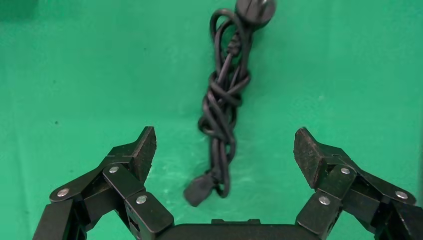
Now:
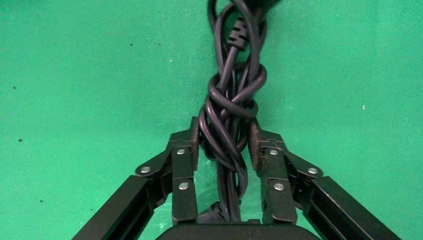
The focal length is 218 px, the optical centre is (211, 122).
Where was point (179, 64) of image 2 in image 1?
[182, 64]
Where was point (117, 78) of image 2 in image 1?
[135, 74]
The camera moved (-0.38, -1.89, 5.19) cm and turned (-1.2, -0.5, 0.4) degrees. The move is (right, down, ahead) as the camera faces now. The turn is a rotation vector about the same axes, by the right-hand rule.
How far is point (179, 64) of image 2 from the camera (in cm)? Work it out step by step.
Match in image 1: (182, 64)
Lens distortion: small
Corrected for the turn = (182, 64) rotated by (1.2, 0.5, -0.4) degrees = (183, 59)
Shift in y = 59 - 64 = -5 px, too small to triangulate
Depth by eye ≈ 16.9 cm
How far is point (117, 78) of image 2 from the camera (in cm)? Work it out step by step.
Match in image 1: (135, 74)
Lens distortion: small
Corrected for the turn = (135, 74) rotated by (1.2, 0.5, -0.4) degrees = (136, 70)
Shift in x = 136 - 117 = 19 px
Pixels from centre = 136 - 211 = -75 px
Depth = (focal length · move right - pixels from centre · move ahead) / shift = (218 · (-0.38) - (-75) · 5.19) / 19 = (-82.84 - (-389.25)) / 19 = 306.41 / 19 = 16.1 cm
